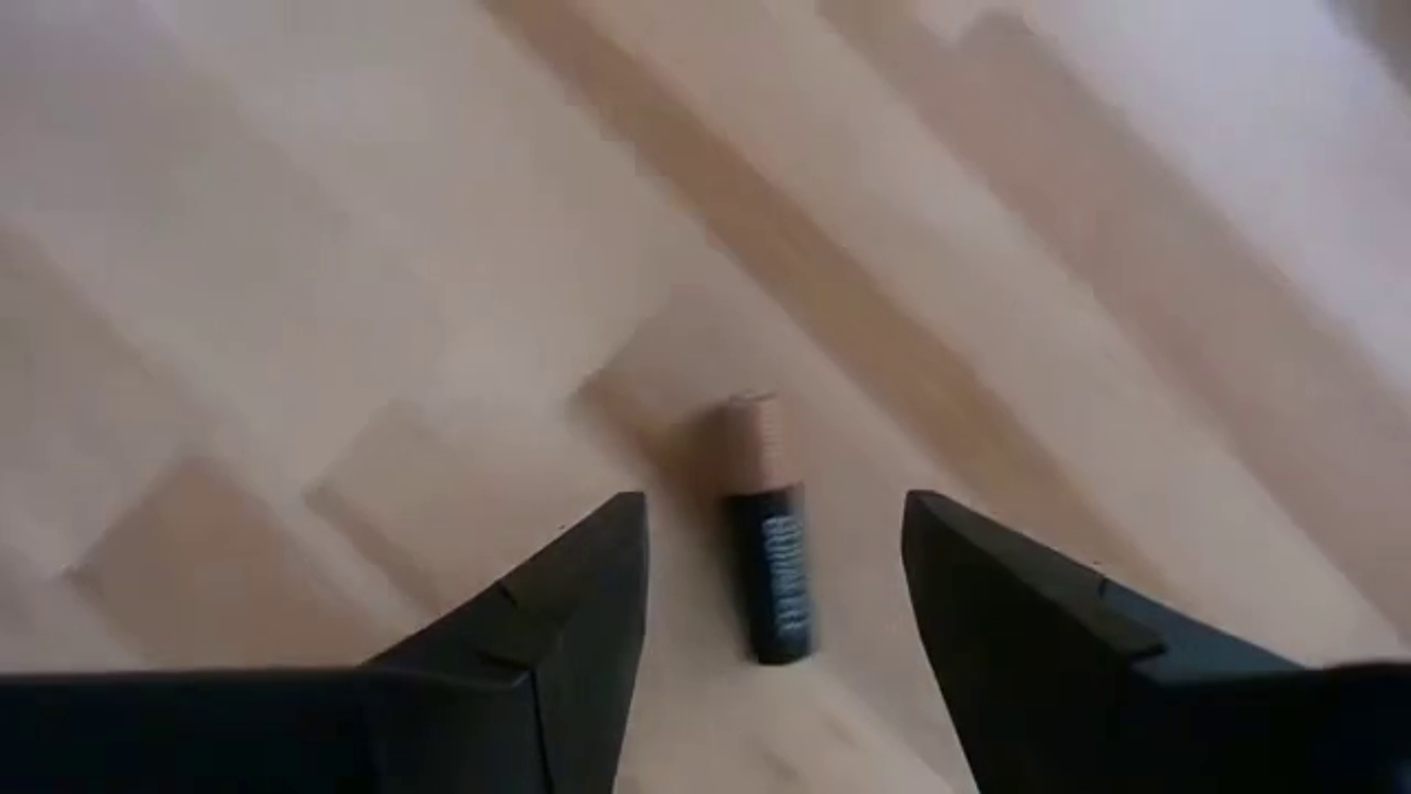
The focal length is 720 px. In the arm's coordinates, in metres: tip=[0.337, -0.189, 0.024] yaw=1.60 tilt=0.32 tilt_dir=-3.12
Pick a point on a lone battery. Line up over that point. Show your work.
Lone battery: pixel (768, 561)
Going straight down, the gripper lands at: (773, 490)
Error right in the picture: about -0.001 m
Error up in the picture: about -0.013 m
Picture right, in the arm's axes = (cos(yaw), sin(yaw)) = (cos(1.60), sin(1.60)) = (-0.029, 1.000)
Picture up, in the arm's axes = (-sin(yaw), cos(yaw)) = (-1.000, -0.029)
Move = error right * picture right + error up * picture up = -0.001 * (-0.029, 1.000) + (-0.013) * (-1.000, -0.029) = (0.013, -0.001) m
Goal = tip + move = (0.337, -0.189) + (0.013, -0.001) = (0.350, -0.190) m
Length of the move = sqrt(0.013^2 + (-0.001)^2) = 0.013 m
Lined up already (within 0.02 m)? 0.013 < 0.02, so yes
